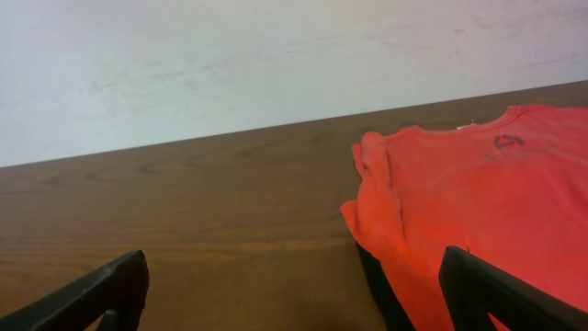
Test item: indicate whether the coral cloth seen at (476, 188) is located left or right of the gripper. right
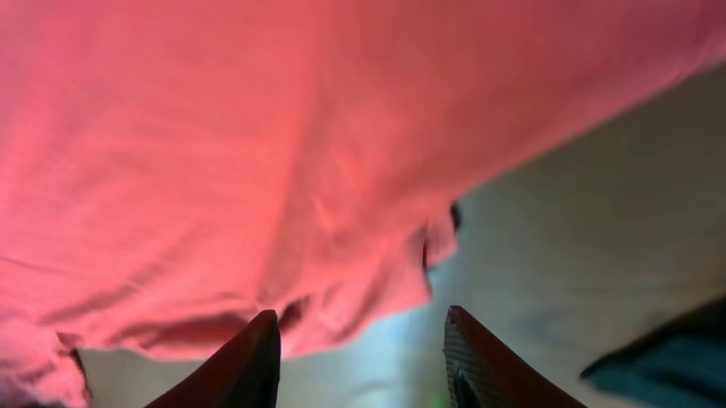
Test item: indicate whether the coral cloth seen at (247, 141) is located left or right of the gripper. left
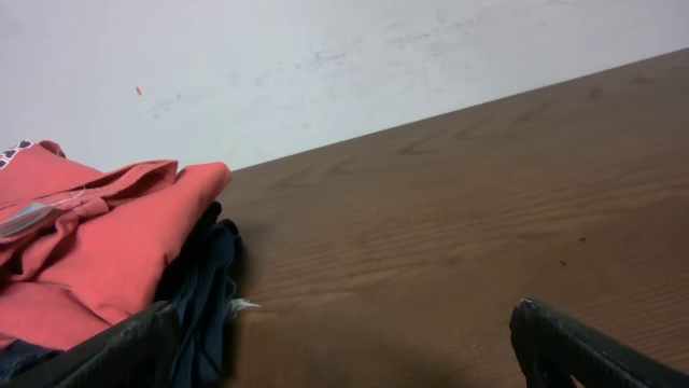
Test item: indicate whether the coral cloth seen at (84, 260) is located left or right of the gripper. left
